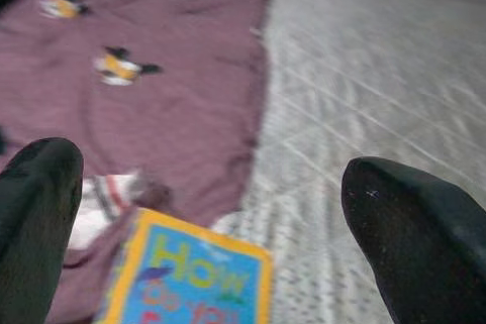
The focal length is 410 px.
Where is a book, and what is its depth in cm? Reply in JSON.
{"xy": [181, 319], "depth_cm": 41.9}
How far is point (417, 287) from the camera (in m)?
0.073
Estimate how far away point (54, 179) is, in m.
0.082
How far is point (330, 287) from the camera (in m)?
0.494
